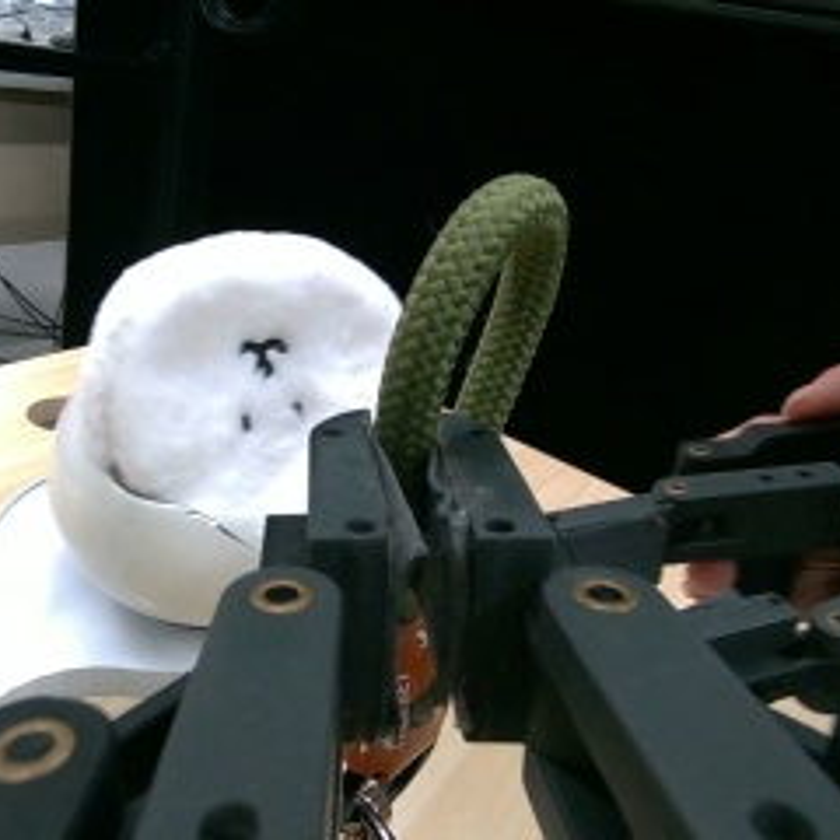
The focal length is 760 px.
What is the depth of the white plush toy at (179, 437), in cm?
30.4
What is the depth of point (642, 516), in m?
0.187
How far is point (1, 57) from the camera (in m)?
1.109
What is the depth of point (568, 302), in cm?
107.9
